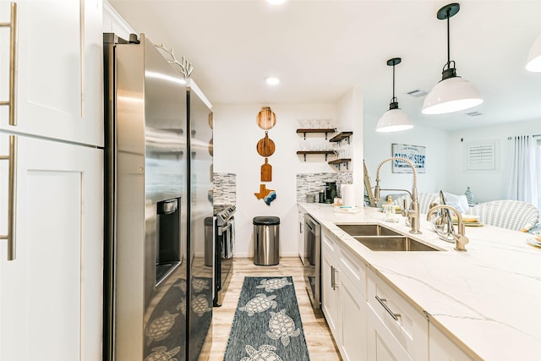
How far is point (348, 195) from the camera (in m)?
2.861
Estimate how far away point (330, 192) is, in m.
3.691
